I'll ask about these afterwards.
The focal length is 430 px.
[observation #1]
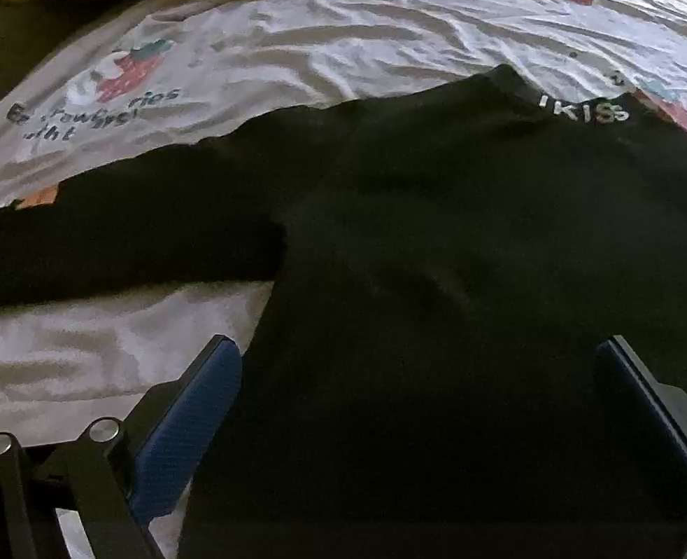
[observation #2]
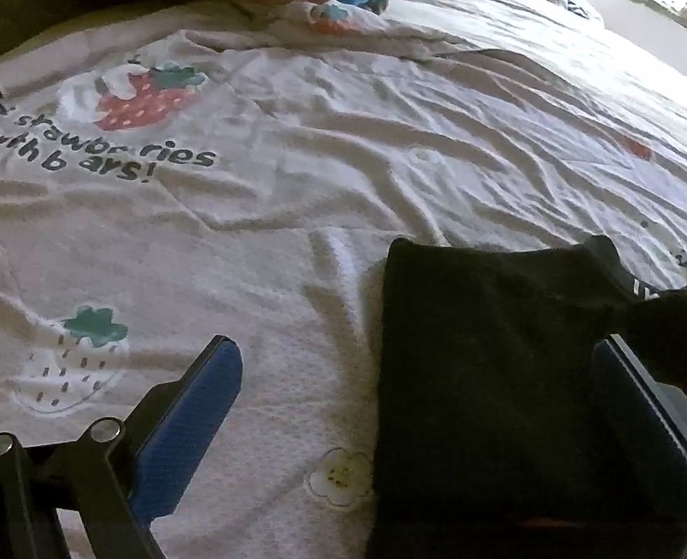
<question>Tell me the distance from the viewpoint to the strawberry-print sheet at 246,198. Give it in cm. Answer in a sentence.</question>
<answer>I'd estimate 28.0 centimeters.</answer>
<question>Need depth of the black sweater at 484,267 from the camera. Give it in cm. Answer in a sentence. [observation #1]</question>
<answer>Its depth is about 23.8 centimeters.</answer>
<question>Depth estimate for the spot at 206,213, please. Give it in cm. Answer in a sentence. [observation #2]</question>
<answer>Its depth is about 26.5 centimeters.</answer>
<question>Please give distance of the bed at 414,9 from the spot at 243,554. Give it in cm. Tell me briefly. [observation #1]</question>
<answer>Roughly 51.8 centimeters.</answer>
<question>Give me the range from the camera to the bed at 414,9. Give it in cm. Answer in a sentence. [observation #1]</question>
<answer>It's 42.2 centimeters away.</answer>
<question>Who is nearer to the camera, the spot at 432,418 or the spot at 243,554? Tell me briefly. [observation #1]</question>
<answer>Going with the spot at 243,554.</answer>
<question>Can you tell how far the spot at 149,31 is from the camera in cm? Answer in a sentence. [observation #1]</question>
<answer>I'd estimate 45.0 centimeters.</answer>
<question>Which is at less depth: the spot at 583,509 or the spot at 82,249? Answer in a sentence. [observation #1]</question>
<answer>The nearer one is the spot at 583,509.</answer>
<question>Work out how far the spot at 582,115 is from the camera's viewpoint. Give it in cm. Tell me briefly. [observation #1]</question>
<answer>Approximately 30.3 centimeters.</answer>
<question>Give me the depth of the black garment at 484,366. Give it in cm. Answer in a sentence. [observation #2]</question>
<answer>It's roughly 21.8 centimeters from the lens.</answer>
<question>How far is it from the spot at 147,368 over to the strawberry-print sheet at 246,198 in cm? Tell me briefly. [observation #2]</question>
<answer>Around 13.3 centimeters.</answer>
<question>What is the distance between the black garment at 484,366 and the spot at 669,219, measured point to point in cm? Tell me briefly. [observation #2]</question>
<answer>roughly 35.3 centimeters</answer>
